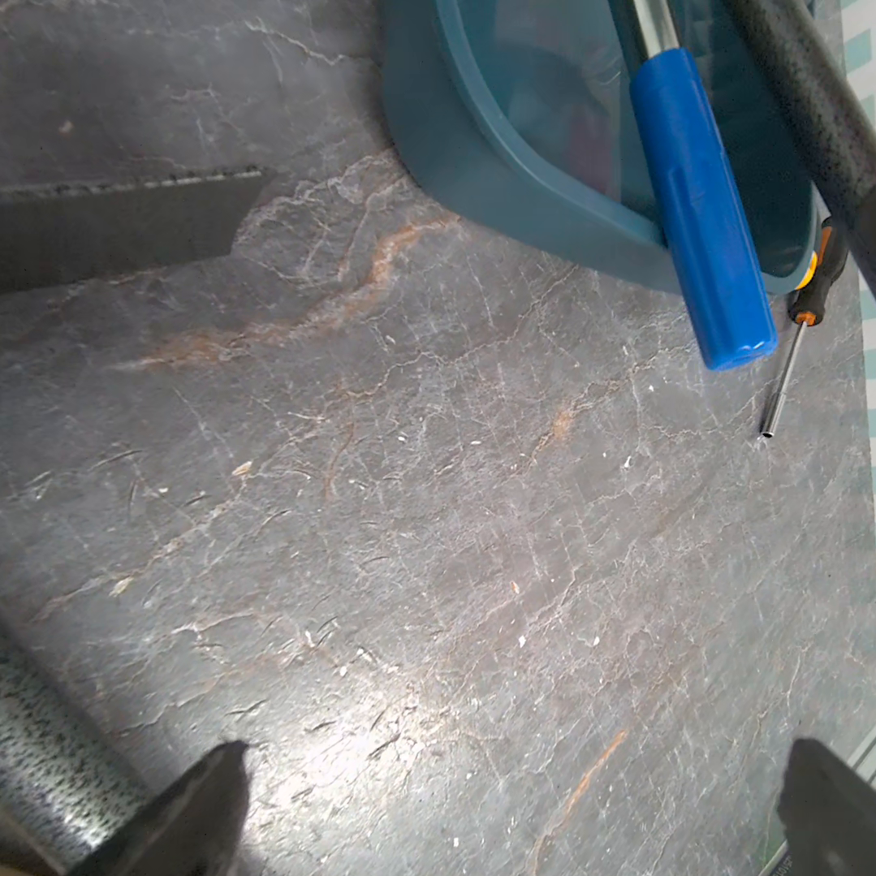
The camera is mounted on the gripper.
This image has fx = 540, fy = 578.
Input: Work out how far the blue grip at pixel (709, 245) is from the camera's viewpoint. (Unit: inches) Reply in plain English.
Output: The estimated depth of the blue grip at pixel (709, 245) from the camera is 7.7 in.
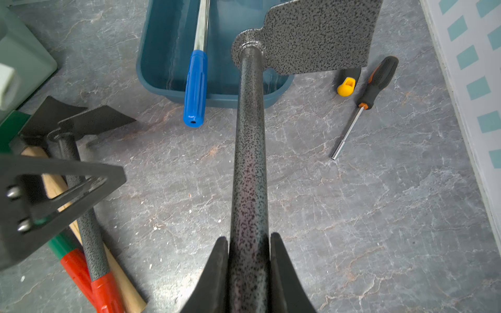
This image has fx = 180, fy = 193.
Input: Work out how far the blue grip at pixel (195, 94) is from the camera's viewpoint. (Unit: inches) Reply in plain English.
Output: The estimated depth of the blue grip at pixel (195, 94) from the camera is 8.9 in.
